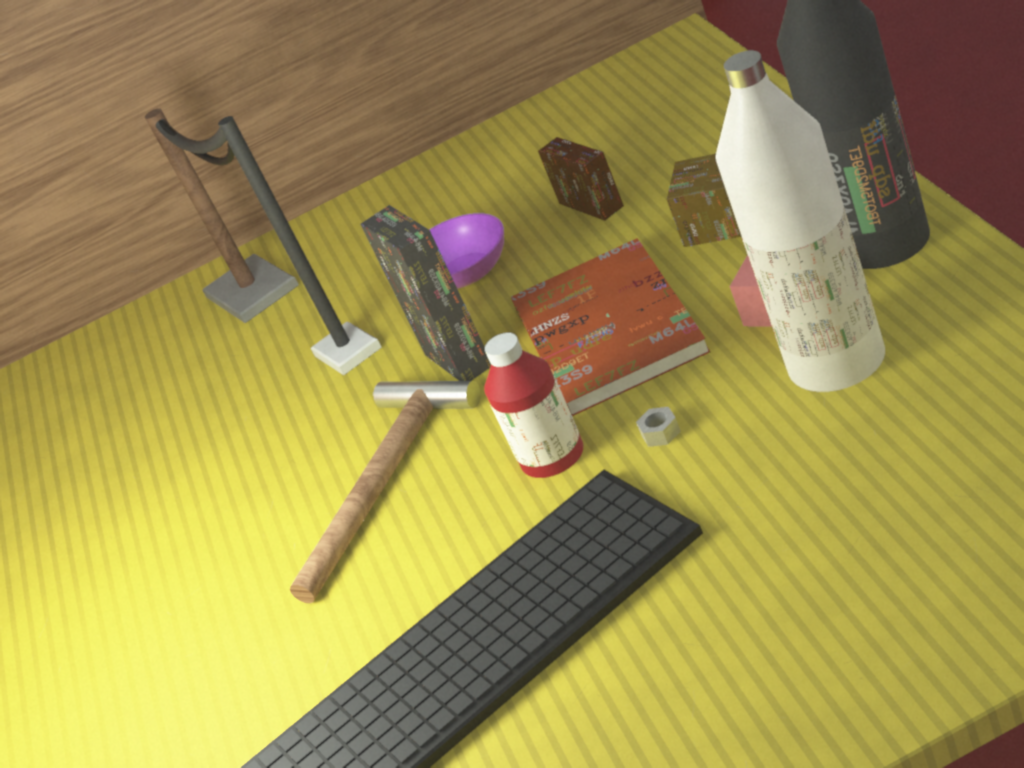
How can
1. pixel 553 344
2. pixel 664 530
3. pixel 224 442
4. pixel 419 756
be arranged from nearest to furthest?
1. pixel 419 756
2. pixel 664 530
3. pixel 553 344
4. pixel 224 442

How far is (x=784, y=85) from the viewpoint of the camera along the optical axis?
6.288 feet

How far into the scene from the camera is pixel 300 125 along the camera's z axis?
2040 mm

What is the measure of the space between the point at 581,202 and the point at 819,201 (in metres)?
0.508

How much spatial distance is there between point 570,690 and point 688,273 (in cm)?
53.5

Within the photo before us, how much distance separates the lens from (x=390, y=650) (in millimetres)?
1396

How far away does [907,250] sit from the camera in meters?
1.579

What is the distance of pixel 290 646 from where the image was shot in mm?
1472

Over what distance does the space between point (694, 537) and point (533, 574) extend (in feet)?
0.453

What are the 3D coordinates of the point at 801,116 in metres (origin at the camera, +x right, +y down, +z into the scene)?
(0.232, -0.214, 1.352)

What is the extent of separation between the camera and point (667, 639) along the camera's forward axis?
51.89 inches

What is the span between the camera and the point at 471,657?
1356mm

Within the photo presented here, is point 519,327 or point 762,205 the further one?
point 519,327

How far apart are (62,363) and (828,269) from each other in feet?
3.327

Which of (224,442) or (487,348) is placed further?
(224,442)

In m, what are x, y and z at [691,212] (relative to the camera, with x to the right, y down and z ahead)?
(0.181, -0.173, 1.704)

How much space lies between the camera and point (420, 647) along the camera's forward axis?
1.386 metres
